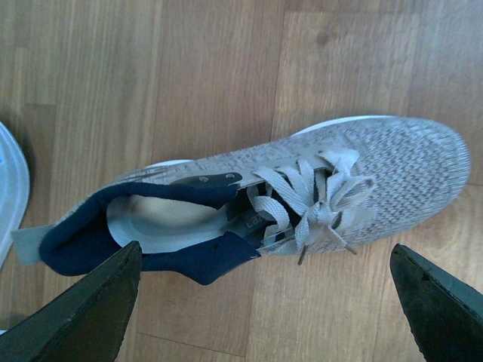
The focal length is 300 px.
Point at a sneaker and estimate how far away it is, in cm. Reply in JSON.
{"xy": [348, 182], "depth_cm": 15.4}
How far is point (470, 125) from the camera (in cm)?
23.2
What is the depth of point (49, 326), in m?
0.062
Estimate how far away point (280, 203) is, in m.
0.164
